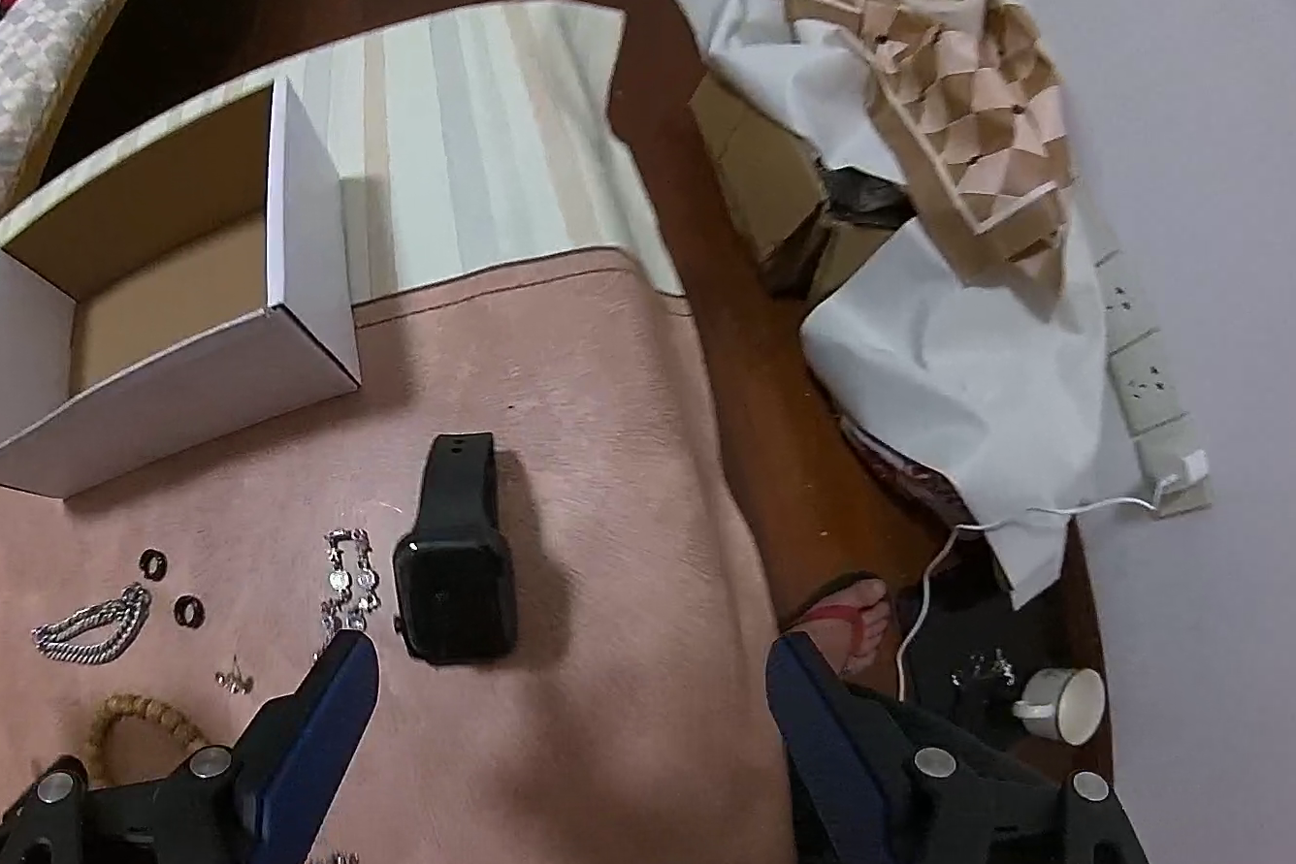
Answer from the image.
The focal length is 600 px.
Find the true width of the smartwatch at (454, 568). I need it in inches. approx. 1.3 in
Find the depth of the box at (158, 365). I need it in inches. approx. 6.1 in
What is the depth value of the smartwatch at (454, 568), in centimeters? approx. 15.9 cm
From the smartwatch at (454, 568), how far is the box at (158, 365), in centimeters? approx. 11.7 cm
